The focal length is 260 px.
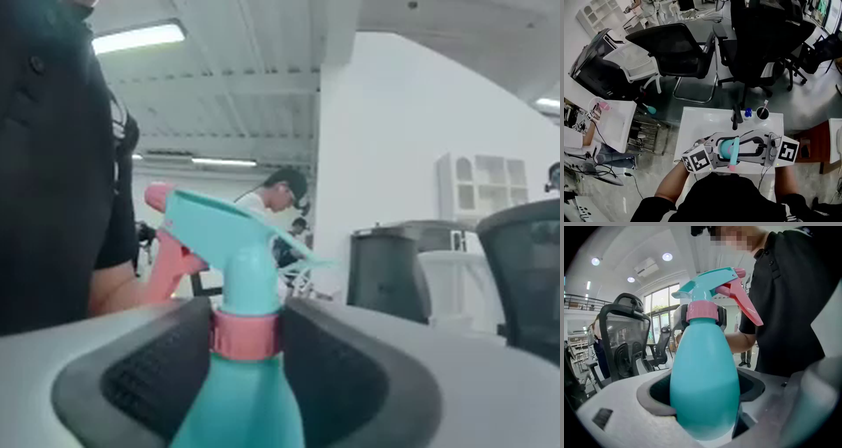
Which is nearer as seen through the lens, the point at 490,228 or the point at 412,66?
the point at 490,228

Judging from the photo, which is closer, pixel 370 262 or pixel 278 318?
pixel 278 318

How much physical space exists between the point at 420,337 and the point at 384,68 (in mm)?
3369

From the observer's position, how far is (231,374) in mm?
117

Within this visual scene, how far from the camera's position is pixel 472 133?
8.422ft

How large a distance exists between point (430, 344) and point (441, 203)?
118.93 inches

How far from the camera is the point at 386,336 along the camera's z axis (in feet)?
0.261

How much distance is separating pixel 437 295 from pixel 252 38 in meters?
2.310

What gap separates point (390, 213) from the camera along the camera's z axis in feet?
8.208

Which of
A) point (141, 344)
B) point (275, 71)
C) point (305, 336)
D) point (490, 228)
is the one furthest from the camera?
point (275, 71)

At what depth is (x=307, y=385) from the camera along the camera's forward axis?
0.104 meters

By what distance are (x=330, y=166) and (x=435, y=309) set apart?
45.32 inches

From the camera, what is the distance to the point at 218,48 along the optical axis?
2114 mm

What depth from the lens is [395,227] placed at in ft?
4.675

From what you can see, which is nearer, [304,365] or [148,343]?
[148,343]

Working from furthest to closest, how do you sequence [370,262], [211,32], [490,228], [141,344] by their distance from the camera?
1. [211,32]
2. [370,262]
3. [490,228]
4. [141,344]

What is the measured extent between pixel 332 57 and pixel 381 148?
3.523 feet

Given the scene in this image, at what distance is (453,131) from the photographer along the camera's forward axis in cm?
259.3

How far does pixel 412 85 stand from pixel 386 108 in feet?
1.718

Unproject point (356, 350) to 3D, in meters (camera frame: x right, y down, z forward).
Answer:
(0.022, 0.037, 0.077)

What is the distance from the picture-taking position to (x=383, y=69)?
266.3 centimetres

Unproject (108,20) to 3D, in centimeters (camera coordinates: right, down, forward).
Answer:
(-150.6, -175.1, 161.7)

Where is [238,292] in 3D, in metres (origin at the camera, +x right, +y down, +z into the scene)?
(-0.016, 0.027, 0.105)
